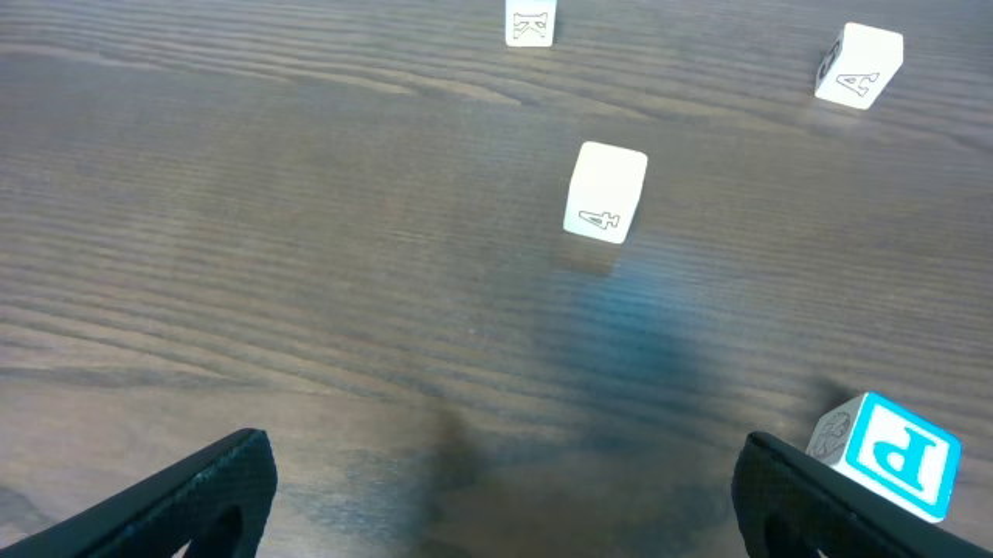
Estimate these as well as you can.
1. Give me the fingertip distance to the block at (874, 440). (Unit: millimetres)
135 millimetres
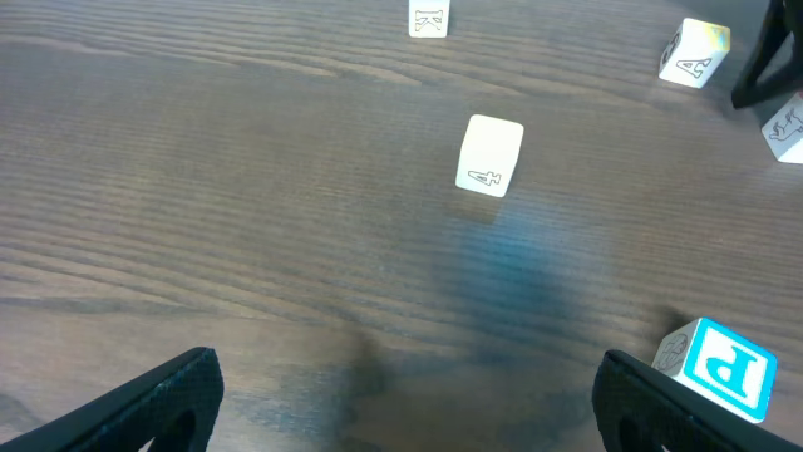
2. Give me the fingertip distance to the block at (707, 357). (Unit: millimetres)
135 millimetres
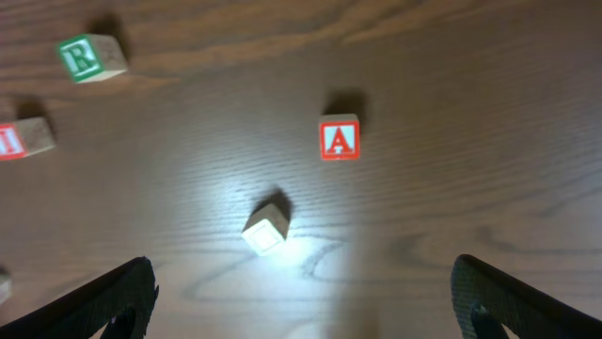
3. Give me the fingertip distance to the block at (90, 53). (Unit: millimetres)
241 millimetres
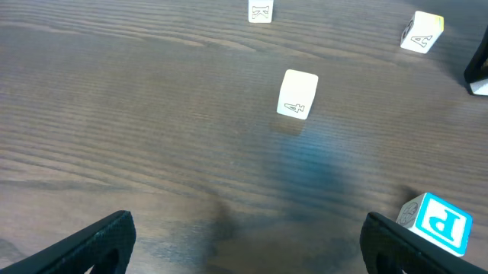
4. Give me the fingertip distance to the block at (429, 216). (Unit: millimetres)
135 millimetres
